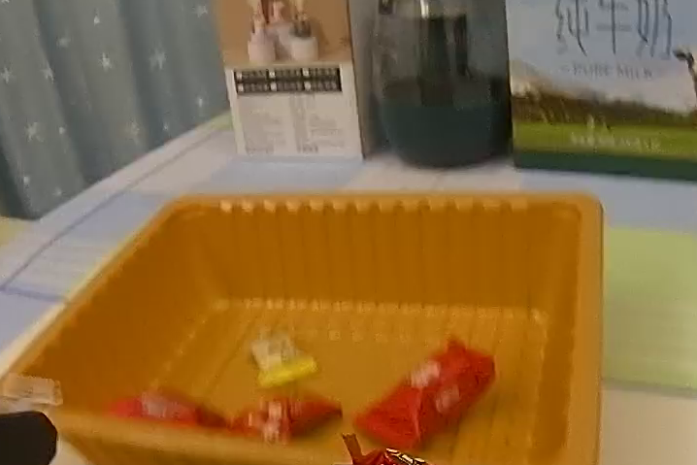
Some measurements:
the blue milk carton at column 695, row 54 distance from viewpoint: 49.9 cm
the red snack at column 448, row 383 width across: 2.9 cm
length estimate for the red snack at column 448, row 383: 6.4 cm
